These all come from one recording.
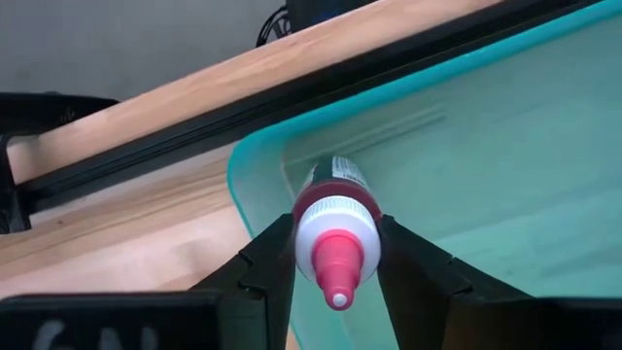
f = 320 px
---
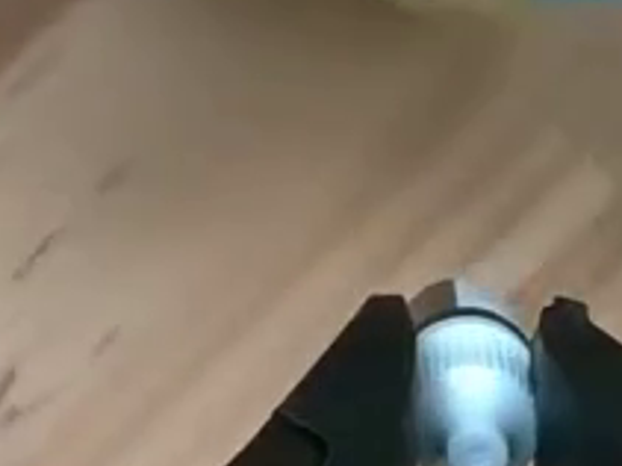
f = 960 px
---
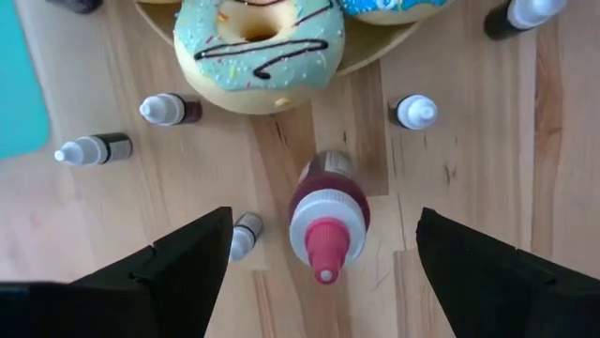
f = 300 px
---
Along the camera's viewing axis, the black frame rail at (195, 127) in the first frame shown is 17.6 centimeters out.
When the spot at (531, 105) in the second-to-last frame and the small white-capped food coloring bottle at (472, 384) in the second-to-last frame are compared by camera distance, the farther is the spot at (531, 105) in the second-to-last frame.
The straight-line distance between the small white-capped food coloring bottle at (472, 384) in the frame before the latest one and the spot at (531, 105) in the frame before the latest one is 8.3 centimeters.
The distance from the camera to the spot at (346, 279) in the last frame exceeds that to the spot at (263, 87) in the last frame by 8.1 centimeters.
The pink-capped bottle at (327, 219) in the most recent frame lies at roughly 10.1 centimeters from the camera.
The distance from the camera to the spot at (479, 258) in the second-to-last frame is 17.0 centimeters.
